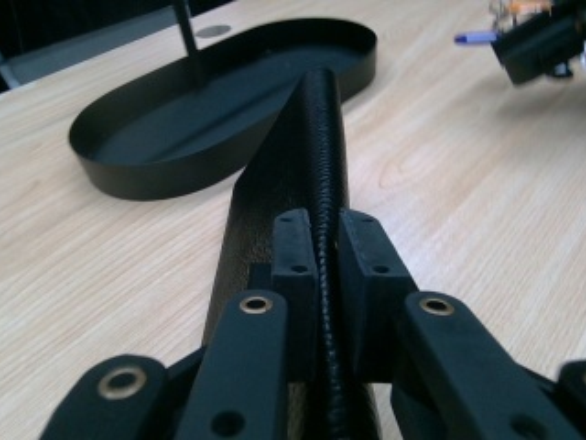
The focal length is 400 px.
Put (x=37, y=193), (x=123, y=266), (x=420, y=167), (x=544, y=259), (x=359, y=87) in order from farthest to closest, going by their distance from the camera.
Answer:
(x=359, y=87), (x=37, y=193), (x=420, y=167), (x=123, y=266), (x=544, y=259)

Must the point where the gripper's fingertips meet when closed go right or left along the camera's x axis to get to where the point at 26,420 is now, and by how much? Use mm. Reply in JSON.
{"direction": "left", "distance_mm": 124}

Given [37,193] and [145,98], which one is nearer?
[37,193]

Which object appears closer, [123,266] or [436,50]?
[123,266]

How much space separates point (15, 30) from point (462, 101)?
1.718 metres

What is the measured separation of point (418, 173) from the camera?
0.870 ft

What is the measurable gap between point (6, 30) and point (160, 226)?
1657mm

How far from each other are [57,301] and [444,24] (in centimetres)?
46.9

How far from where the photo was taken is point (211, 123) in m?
0.345

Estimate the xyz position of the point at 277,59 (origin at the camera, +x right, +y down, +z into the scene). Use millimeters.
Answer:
(-17, -173, 429)

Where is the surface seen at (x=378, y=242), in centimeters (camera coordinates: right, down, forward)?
(1.9, 0.5, 8.9)

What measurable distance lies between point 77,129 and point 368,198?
0.768ft

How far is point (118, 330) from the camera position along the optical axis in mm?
200

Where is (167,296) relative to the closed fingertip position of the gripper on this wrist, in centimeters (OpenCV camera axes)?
(-7.5, 3.4, 9.9)

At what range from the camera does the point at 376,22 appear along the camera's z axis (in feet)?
1.587

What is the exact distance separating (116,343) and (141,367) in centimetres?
15.6

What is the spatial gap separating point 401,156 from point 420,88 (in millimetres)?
104

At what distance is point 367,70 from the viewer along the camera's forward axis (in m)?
0.351

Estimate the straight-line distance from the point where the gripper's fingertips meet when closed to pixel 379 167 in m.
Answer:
0.175

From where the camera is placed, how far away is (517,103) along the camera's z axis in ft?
1.031

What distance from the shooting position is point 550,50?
243mm

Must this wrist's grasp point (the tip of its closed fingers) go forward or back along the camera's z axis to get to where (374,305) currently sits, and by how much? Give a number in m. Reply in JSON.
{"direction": "back", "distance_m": 0.037}

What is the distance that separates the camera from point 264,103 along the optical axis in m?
0.360

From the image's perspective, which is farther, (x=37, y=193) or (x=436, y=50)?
(x=436, y=50)

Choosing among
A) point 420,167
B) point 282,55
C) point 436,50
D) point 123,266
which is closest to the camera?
point 123,266

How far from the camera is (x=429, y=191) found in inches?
9.88

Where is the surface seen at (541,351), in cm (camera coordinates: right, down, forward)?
(10.6, 5.6, 17.0)
